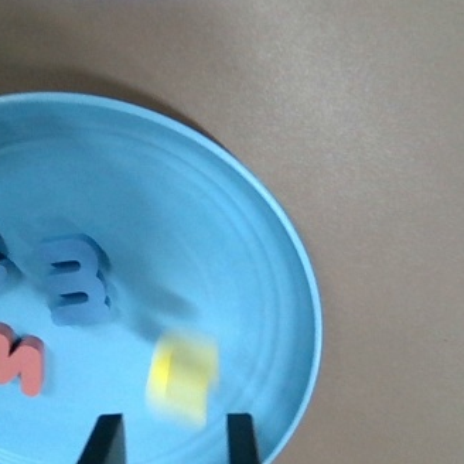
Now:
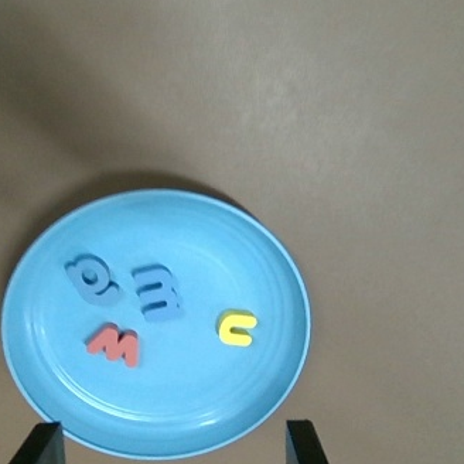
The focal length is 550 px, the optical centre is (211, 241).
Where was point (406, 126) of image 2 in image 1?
out of view
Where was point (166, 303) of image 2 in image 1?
[86, 296]
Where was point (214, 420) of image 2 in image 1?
out of view
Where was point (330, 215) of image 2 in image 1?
[364, 171]
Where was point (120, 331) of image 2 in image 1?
[15, 338]
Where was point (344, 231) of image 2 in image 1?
[384, 198]
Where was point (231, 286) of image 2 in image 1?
[196, 276]
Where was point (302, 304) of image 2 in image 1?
[309, 313]
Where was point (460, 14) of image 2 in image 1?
out of view
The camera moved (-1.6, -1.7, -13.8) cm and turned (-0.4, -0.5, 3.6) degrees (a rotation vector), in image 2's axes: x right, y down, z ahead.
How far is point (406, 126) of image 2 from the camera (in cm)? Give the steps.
In image 1: out of view, so can't triangulate
Depth ≈ 33.9 cm
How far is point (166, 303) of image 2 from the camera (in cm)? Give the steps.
In image 1: (86, 296)
Lens distortion: small
With the camera's turn undone = (86, 296) rotated by (0.4, 0.5, -3.6) degrees = (95, 300)
Shift in x = 95 − 166 = -71 px
Pixels from centre = 95 − 211 = -116 px
Depth = (focal length × move right − pixels from centre × move ahead) ÷ shift = (550 × (-1.6) − (-116) × (-13.8)) ÷ (-71) = (-880 − 1600.8) ÷ (-71) = -2480.8 ÷ (-71) = 34.9 cm
